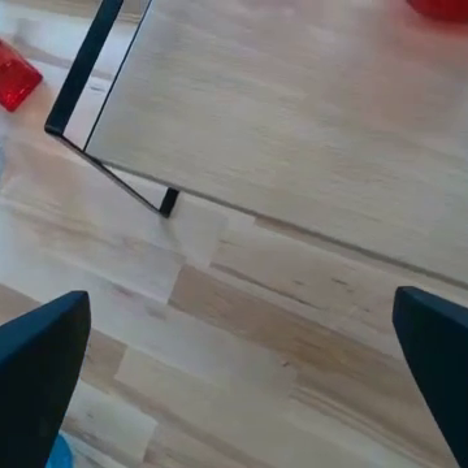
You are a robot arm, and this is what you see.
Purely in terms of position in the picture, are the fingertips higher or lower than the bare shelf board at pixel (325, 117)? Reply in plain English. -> The fingertips are lower in the picture.
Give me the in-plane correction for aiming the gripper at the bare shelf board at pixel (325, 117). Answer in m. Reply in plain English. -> The move is 0.049 meters right and 0.036 meters up.
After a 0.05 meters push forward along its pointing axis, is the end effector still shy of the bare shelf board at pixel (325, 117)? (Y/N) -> Y
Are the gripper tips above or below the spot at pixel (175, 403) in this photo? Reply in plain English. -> The gripper tips appear above the spot at pixel (175, 403) in the photo.
